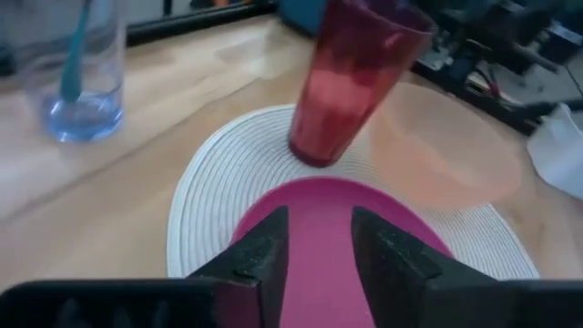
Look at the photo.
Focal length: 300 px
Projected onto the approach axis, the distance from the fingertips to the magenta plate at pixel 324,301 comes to 7.2 cm.
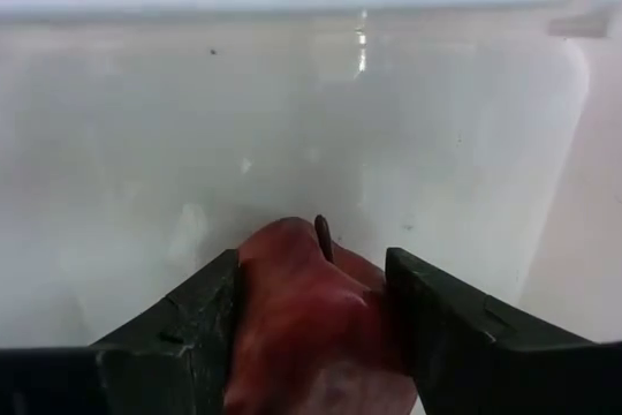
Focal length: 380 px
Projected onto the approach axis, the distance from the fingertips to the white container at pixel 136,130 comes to 1.8 cm.
